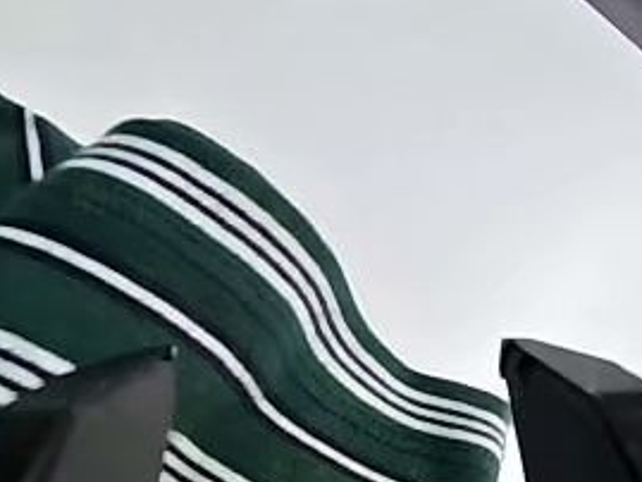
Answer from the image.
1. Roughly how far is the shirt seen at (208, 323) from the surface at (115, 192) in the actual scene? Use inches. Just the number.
1.0
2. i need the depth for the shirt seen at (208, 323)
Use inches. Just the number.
4.8
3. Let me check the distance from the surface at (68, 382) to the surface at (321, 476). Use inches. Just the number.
2.4
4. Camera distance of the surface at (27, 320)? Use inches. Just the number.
4.2
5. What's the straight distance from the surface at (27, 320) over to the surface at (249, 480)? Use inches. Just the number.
1.8
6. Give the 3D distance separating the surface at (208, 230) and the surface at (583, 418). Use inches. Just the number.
2.9
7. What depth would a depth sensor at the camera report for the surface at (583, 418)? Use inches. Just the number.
2.9
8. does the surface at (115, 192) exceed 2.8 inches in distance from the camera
yes
